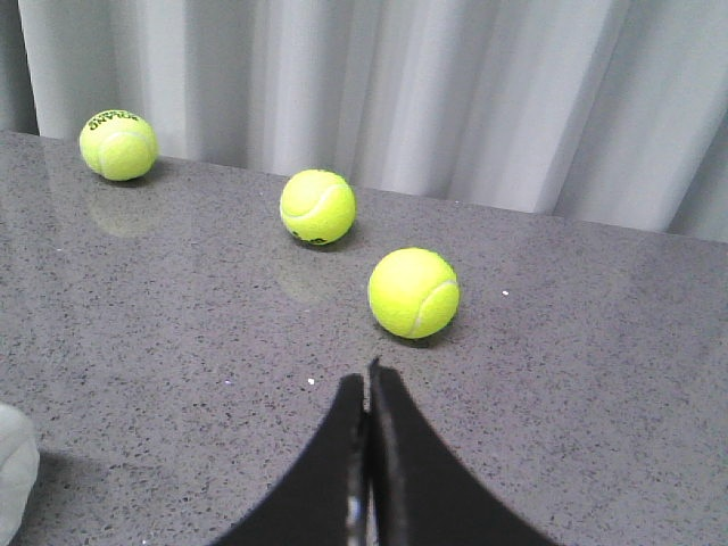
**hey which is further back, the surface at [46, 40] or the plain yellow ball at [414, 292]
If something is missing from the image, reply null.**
the surface at [46, 40]

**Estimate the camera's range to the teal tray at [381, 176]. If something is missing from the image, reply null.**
null

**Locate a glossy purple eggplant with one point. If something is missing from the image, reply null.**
null

